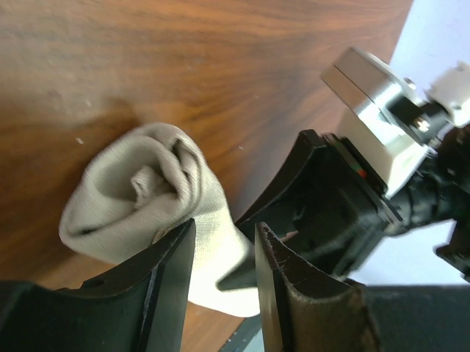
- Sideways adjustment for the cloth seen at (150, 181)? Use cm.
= left: 2.9
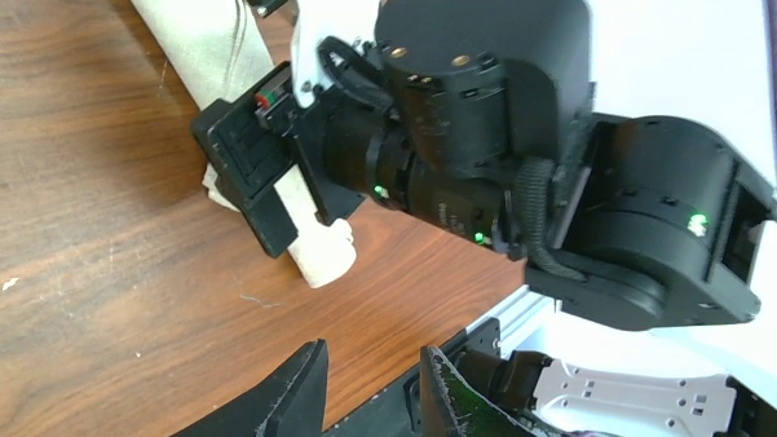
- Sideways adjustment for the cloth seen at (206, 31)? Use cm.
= left: 10.9
